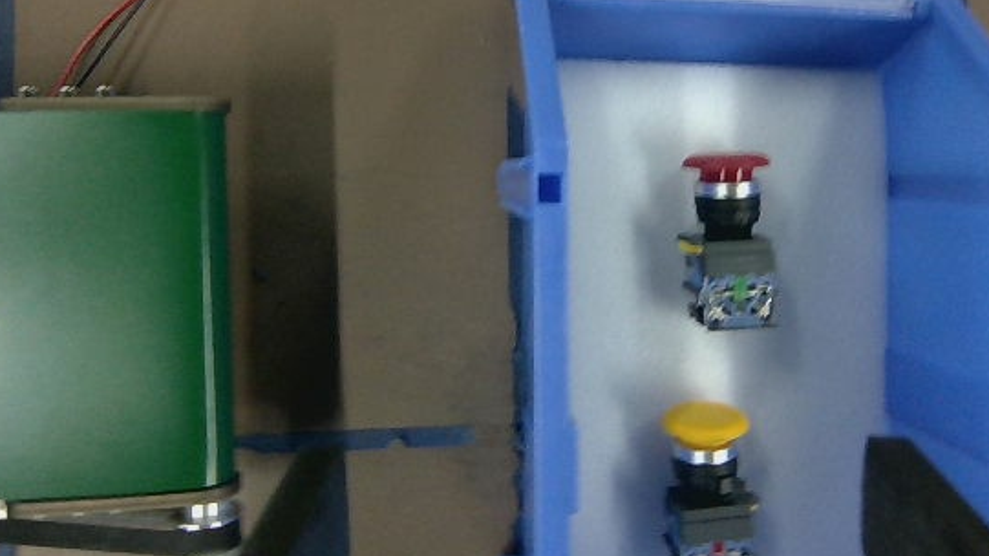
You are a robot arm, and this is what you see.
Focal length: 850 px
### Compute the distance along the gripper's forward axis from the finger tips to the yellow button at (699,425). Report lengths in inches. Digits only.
8.2

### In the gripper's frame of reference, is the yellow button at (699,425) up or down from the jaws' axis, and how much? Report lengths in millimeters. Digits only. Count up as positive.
-85

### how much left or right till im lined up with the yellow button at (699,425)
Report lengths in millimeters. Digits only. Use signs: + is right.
59

